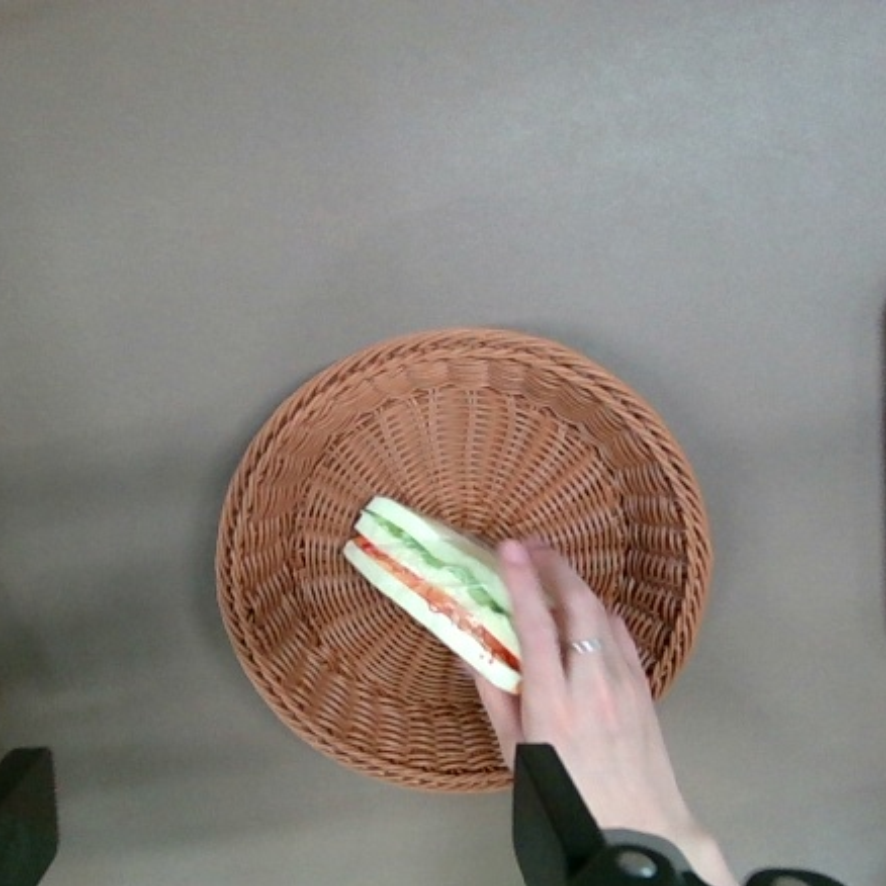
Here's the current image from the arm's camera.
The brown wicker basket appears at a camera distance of 0.488m.
